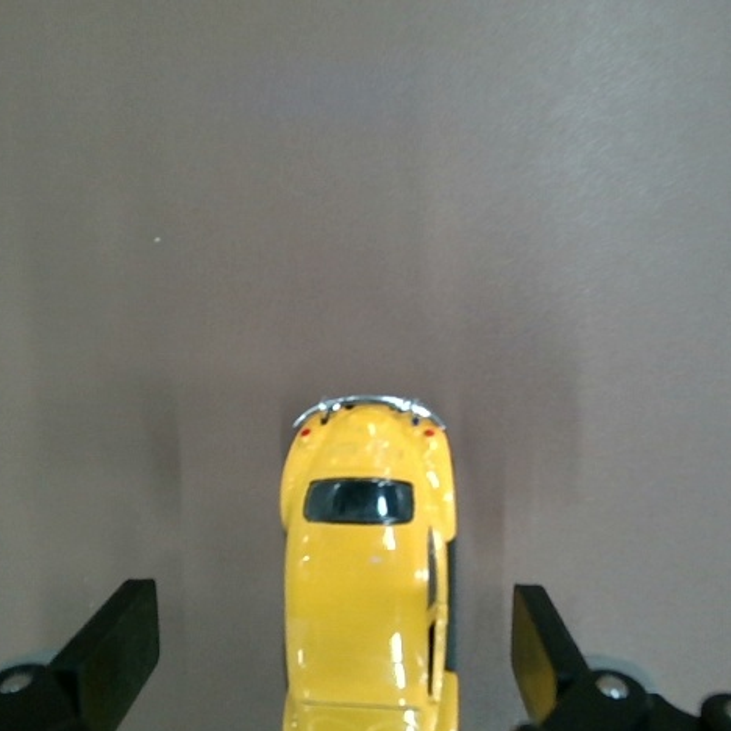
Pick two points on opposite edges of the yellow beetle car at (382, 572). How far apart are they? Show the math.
Actual size ≈ 3.9 cm
Edge pixels: (285, 574), (451, 571)
Apparent size = √((451 − 285)² + (574 − 571)²) = 166 px
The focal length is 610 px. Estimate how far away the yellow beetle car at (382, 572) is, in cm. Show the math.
Distance from the camera = focal length × actual size / apparent size = 610 × 3.9 / 166 = 14.3 cm
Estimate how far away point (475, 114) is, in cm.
16.1
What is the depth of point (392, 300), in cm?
16.6
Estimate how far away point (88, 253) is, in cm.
17.4
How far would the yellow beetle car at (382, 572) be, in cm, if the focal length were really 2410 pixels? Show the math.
Distance from the camera = focal length × actual size / apparent size = 2410 × 3.9 / 166 = 56.6 cm
